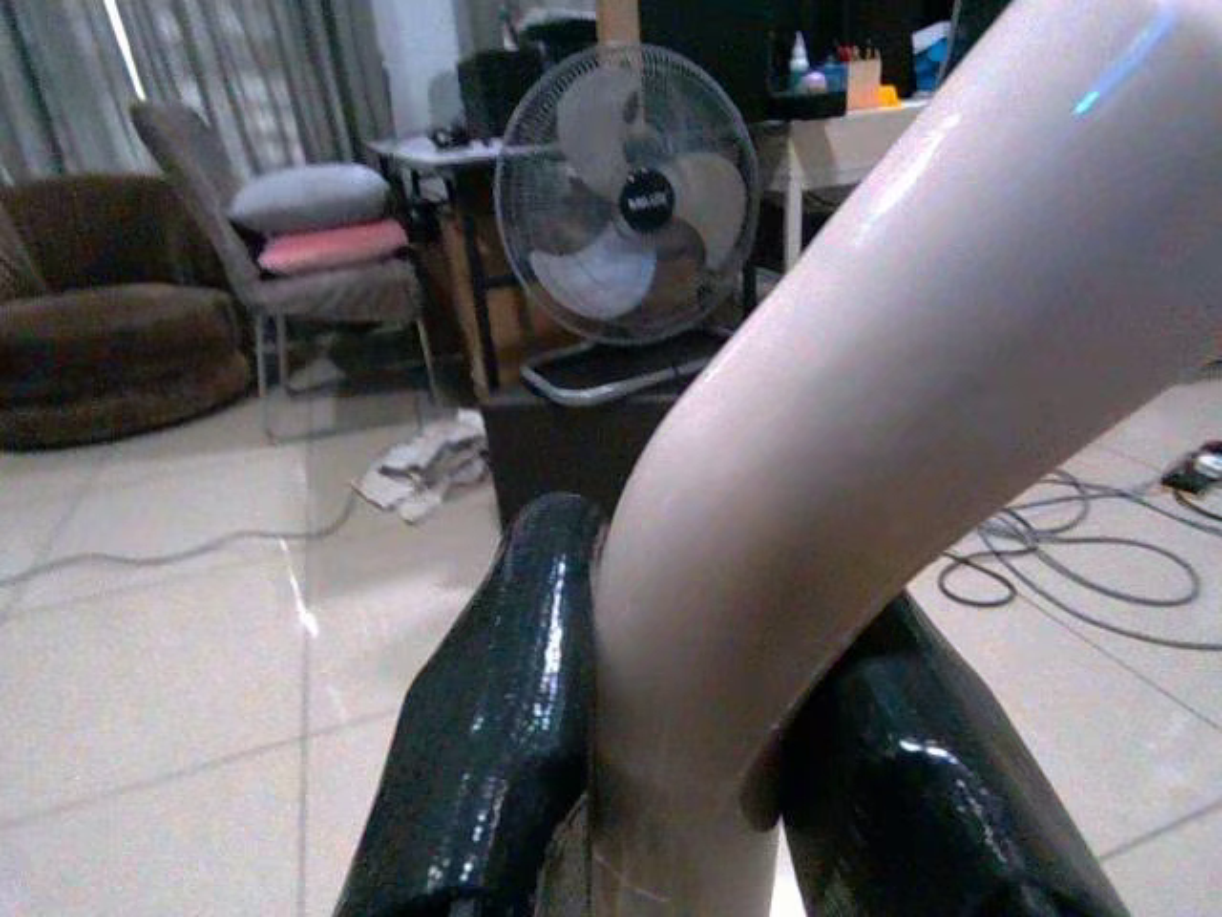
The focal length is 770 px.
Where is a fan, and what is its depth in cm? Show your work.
Position in the image: (625, 167)
Edges: (503, 240), (757, 198)
Span in pixels = sqrt((757 - 503)^2 + (240 - 198)^2) = 257 px
Real span: about 41.5 cm
Depth = focal length * real span / span in pixels = 770 * 41.5 / 257 = 124.3 cm
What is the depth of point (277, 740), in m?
1.00
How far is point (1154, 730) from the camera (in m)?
0.90
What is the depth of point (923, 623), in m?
0.07
